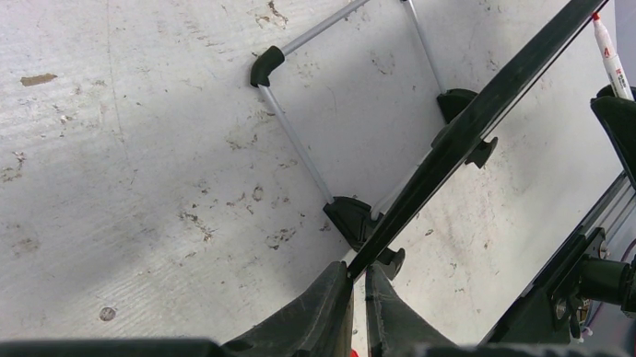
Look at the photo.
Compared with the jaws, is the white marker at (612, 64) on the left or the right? right
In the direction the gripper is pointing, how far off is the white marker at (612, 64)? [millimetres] 191 mm
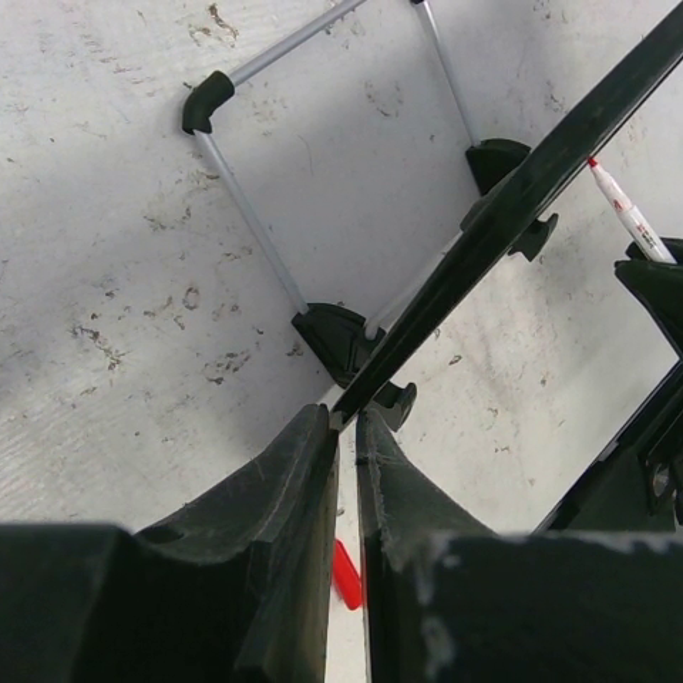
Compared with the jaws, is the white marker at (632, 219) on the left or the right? right
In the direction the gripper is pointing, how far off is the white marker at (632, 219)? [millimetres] 169 mm
